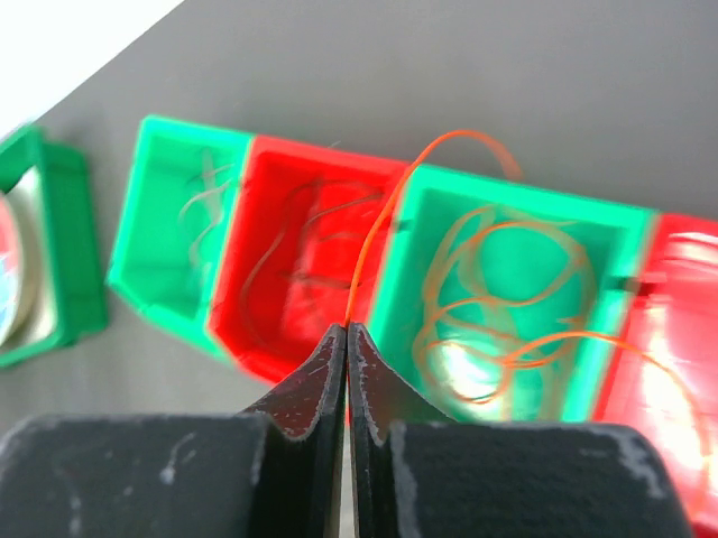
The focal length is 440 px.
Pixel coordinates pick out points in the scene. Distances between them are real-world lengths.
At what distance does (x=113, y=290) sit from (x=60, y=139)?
22.7cm

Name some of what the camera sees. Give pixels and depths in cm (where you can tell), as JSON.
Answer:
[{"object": "red bin", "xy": [297, 252], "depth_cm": 36.4}, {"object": "green bin", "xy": [511, 281], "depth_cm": 29.2}, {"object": "orange cable", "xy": [387, 214]}]

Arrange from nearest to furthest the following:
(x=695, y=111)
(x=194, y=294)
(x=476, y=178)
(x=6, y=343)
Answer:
(x=476, y=178) < (x=695, y=111) < (x=194, y=294) < (x=6, y=343)

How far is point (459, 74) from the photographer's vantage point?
1.043 ft

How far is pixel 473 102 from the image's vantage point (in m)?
0.312

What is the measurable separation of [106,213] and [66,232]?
0.047 m

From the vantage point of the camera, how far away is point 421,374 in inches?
12.35

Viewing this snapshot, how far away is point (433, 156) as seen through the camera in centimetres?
32.4

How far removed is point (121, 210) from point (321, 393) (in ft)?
1.602

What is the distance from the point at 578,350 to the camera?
0.269 metres

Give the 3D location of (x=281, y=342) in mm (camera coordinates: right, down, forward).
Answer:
(-65, 58, 368)

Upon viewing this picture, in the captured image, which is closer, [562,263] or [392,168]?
[392,168]

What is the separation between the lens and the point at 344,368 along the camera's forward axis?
0.345 feet

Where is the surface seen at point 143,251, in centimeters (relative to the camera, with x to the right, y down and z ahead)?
(-18.7, -1.8, 38.0)

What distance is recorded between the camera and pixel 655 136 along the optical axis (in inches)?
10.27

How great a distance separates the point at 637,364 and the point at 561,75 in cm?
18.9

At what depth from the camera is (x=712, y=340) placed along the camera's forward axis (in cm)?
24.2

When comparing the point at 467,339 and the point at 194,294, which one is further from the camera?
the point at 194,294
